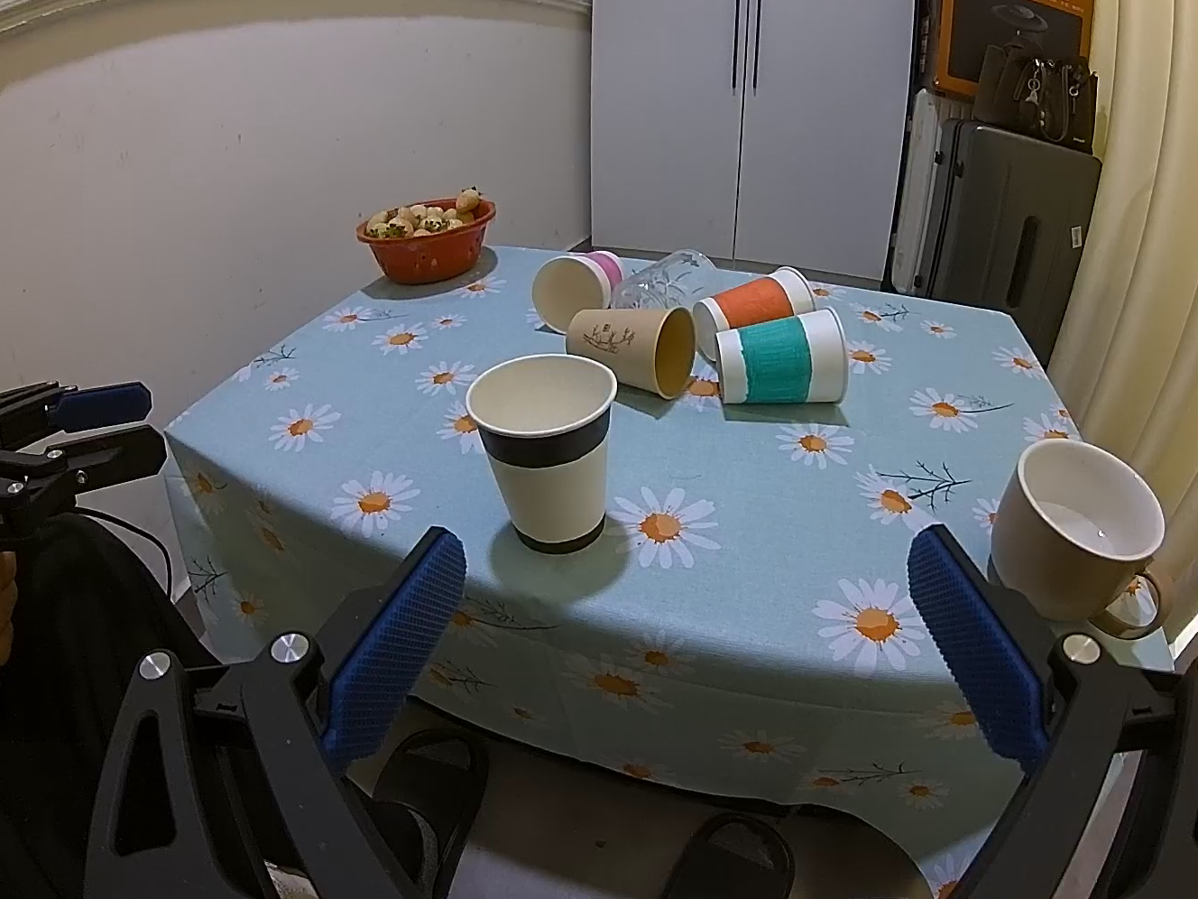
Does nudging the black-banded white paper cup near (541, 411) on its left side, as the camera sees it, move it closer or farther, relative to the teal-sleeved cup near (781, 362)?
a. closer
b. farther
a
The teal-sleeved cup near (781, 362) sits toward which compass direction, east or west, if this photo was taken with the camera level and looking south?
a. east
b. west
b
